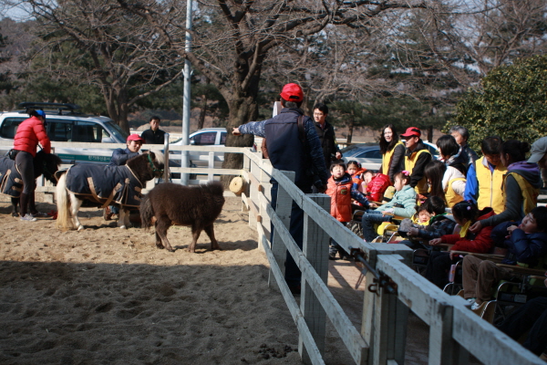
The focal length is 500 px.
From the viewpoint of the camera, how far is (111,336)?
3590 mm

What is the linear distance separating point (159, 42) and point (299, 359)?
10464 mm

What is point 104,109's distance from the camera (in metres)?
24.2

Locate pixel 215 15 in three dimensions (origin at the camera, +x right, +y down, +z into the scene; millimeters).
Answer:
(-1542, -4457, 13391)

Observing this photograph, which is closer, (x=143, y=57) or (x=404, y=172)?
(x=404, y=172)

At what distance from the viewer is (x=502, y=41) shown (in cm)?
2314

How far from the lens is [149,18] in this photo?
37.3 ft

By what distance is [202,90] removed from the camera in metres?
24.4

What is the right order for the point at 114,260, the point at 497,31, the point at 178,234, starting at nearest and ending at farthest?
the point at 114,260
the point at 178,234
the point at 497,31

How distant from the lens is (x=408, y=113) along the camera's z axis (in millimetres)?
25500

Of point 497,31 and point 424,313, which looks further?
point 497,31

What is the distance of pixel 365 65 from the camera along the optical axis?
20781mm

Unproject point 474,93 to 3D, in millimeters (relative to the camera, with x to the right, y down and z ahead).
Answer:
(5752, -2544, 14383)

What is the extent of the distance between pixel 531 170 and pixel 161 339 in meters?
3.30

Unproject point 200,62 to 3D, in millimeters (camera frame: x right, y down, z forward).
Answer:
(-1757, -2870, 12031)

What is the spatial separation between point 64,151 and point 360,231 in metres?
7.66

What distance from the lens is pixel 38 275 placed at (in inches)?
202

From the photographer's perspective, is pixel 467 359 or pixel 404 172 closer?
pixel 467 359

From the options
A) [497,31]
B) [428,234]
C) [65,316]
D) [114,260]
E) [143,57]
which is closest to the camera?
[65,316]

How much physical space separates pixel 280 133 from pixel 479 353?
3.46 meters

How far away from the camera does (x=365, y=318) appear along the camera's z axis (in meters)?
2.11

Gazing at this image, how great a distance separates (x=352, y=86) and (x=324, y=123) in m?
12.3

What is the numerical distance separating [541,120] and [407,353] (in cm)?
1079
